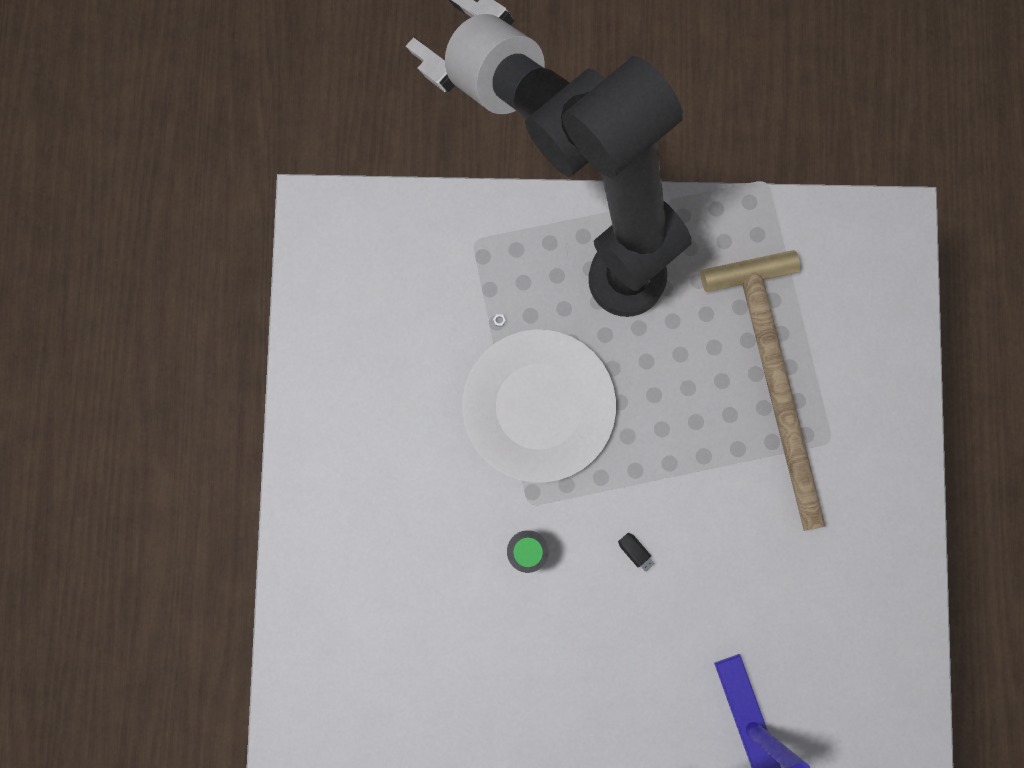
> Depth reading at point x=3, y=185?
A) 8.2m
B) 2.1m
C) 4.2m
B)
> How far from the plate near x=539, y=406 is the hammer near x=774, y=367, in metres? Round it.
0.3m
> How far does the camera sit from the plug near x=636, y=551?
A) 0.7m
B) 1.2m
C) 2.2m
B)
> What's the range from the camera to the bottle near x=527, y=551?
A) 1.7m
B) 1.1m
B)
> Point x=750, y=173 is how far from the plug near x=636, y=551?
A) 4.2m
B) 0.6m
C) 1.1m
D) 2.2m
C)
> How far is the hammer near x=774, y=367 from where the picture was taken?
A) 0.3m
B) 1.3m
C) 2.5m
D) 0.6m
B)
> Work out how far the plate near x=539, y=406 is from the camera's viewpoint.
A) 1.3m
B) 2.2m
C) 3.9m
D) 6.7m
A)
